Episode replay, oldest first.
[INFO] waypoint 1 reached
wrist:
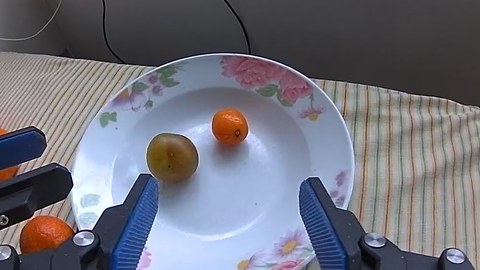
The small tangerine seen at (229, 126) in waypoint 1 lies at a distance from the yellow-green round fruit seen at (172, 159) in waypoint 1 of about 4.4 centimeters.
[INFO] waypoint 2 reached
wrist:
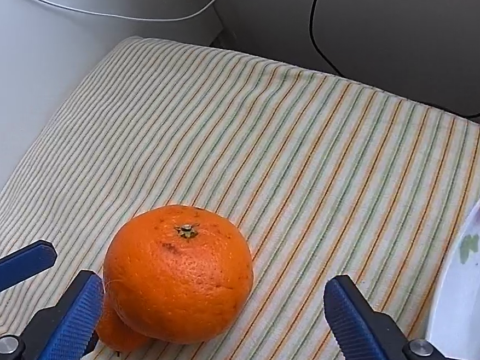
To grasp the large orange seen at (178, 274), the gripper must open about 6.7 centimeters.
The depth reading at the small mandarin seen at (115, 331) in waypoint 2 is 16.4 centimeters.
